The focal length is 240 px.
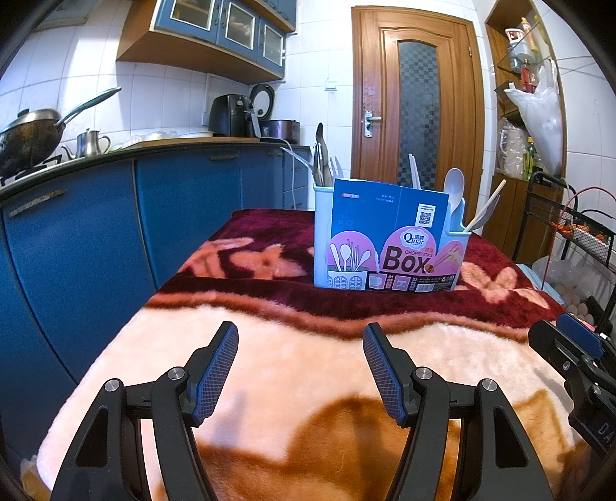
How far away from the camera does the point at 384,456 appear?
3.77 inches

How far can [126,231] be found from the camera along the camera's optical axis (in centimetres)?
48.4

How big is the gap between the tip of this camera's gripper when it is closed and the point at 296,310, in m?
0.090

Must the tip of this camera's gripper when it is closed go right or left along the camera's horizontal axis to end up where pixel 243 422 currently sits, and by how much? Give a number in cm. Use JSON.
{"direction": "left", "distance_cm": 3.6}

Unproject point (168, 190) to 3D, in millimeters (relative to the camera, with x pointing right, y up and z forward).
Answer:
(-385, 211, 583)

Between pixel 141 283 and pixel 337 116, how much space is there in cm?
143.8

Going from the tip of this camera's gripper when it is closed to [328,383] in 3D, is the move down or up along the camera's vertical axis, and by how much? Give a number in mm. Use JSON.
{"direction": "down", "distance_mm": 48}

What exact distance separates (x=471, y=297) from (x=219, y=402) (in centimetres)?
28.3

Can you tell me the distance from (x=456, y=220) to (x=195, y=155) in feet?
2.353

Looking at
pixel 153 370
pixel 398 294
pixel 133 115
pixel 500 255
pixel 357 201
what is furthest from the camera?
pixel 133 115

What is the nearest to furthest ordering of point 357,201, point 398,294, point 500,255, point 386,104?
point 357,201 → point 398,294 → point 500,255 → point 386,104

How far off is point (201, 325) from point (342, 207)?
0.172 metres

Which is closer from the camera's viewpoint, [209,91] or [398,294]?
[398,294]

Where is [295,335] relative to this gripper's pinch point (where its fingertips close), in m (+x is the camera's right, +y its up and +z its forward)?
(-0.006, -0.025, 0.062)

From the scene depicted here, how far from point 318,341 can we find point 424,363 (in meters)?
0.089

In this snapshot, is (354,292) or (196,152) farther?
(196,152)

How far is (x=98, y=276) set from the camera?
0.418 metres

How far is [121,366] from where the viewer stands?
13.9 centimetres

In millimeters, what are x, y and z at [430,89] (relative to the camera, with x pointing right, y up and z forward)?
(783, 1066, 1007)

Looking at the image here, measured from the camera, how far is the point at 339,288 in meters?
0.263

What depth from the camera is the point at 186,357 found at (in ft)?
0.528

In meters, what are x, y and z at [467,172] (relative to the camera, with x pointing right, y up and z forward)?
(1.026, 0.569, 1.137)

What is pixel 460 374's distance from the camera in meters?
0.142

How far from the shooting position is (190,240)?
0.715 meters

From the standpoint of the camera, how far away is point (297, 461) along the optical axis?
0.096 m

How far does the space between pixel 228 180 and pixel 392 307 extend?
790 millimetres

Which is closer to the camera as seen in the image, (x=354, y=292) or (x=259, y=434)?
(x=259, y=434)
